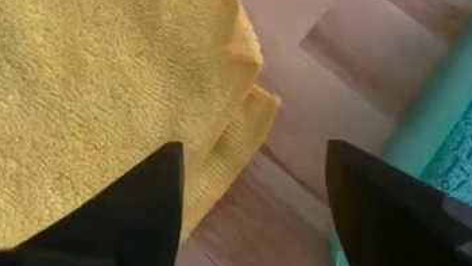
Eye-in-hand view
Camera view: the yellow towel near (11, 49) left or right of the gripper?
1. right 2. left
2
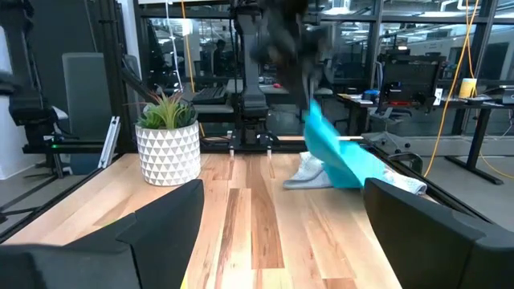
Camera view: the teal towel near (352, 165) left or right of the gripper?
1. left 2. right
2
